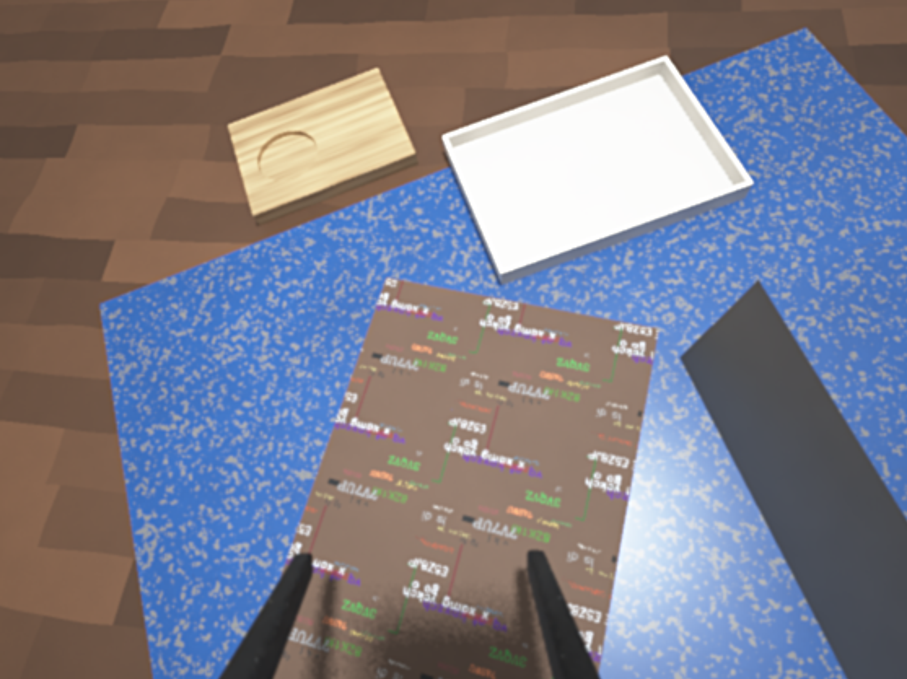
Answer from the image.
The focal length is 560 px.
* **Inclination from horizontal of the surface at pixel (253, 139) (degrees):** 0
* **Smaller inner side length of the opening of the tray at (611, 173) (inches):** 3.3
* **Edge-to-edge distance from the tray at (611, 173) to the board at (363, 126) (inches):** 0.6
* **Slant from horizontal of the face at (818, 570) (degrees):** 78
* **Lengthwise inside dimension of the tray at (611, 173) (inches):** 4.6
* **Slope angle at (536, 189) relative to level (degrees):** 0
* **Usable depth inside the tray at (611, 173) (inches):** 0.3
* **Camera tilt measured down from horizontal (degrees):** 65
